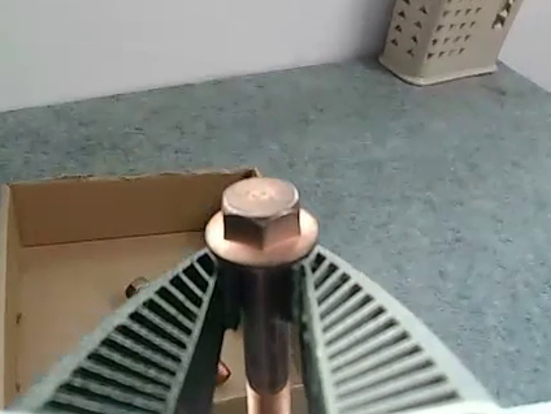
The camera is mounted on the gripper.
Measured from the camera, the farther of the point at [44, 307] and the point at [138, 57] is the point at [138, 57].
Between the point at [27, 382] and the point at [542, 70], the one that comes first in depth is the point at [27, 382].
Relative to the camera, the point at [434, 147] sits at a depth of 570 millimeters.
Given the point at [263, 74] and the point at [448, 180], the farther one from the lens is the point at [263, 74].
